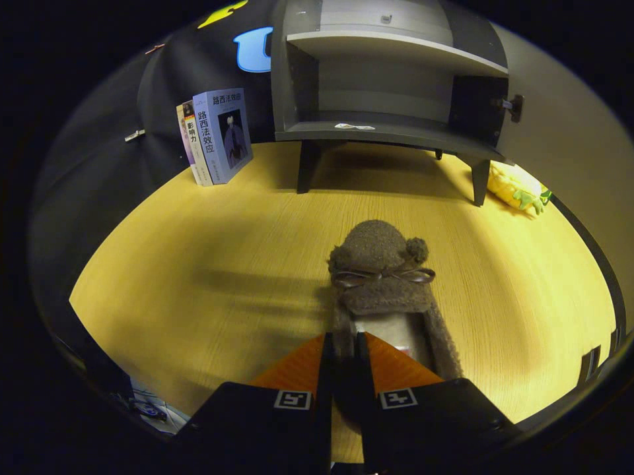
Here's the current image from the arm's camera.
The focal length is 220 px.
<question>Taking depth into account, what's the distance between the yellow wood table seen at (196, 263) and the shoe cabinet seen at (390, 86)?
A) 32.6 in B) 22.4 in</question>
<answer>B) 22.4 in</answer>
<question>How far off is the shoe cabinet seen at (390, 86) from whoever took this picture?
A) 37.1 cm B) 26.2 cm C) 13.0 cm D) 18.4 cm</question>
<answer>A) 37.1 cm</answer>
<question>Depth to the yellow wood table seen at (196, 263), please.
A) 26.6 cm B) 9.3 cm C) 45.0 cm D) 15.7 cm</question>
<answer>A) 26.6 cm</answer>
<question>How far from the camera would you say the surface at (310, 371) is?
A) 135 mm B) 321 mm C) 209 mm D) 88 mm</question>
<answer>D) 88 mm</answer>
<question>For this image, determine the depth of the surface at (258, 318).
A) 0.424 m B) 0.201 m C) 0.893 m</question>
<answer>B) 0.201 m</answer>
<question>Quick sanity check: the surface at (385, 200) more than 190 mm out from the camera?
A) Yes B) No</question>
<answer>A) Yes</answer>
